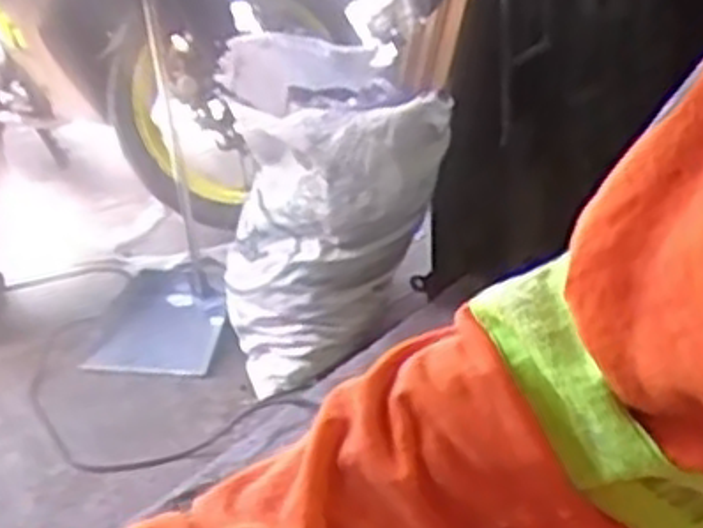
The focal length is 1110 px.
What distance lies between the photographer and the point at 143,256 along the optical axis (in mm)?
2303

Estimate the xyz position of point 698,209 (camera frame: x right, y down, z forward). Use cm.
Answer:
(9.5, -1.5, 30.6)

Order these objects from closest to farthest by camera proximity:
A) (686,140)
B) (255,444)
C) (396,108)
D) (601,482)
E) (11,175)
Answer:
(686,140)
(601,482)
(255,444)
(396,108)
(11,175)

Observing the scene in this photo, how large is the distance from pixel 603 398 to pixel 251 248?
154.9 centimetres

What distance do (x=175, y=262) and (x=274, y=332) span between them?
500 mm

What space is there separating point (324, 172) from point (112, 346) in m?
0.577

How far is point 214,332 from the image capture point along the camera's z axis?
6.793 feet

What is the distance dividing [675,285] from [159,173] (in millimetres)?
2209

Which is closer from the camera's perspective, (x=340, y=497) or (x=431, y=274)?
(x=340, y=497)

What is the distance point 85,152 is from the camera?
2701mm

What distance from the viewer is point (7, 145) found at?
2.544m

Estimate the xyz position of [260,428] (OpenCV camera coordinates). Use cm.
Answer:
(-13.5, 24.4, 163.6)

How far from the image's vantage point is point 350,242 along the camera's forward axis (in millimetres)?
1803

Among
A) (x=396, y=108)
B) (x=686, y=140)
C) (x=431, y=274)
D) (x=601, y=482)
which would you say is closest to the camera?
(x=686, y=140)

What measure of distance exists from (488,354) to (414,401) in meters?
0.030

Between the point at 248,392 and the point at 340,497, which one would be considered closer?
the point at 340,497

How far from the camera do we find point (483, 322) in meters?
0.381

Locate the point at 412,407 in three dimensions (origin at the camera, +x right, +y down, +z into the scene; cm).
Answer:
(2.1, 4.8, 37.3)

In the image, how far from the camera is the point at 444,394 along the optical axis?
1.218 feet

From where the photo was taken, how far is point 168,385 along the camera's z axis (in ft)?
6.416

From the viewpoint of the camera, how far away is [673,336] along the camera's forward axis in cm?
31.3

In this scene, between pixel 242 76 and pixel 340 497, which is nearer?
pixel 340 497

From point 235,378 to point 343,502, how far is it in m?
1.606
